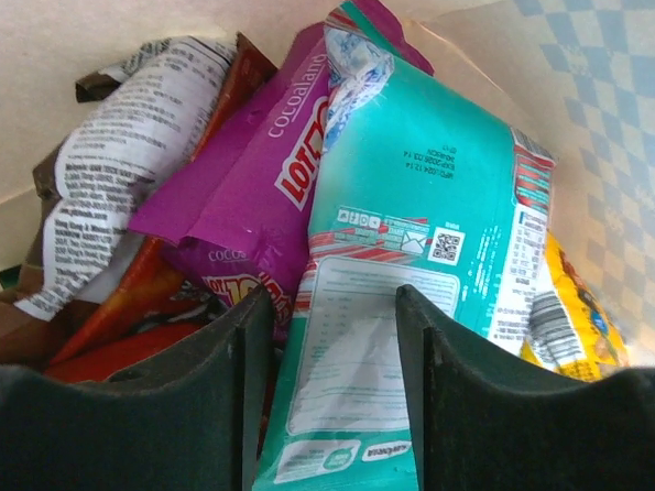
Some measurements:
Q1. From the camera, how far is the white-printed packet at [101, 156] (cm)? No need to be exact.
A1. The depth of the white-printed packet at [101, 156] is 16 cm.

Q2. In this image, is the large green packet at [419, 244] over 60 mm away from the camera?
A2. yes

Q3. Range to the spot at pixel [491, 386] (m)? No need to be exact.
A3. Looking through the camera, the spot at pixel [491, 386] is about 0.06 m away.

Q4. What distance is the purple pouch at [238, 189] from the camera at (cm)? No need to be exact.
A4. In this image, the depth of the purple pouch at [238, 189] is roughly 14 cm.

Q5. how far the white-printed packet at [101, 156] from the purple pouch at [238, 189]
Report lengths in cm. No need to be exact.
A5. Going straight from the white-printed packet at [101, 156] to the purple pouch at [238, 189] covers 6 cm.

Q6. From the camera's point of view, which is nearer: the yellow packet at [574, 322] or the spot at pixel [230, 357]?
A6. Of the spot at pixel [230, 357] and the yellow packet at [574, 322], the one nearer the lens is the spot at pixel [230, 357].

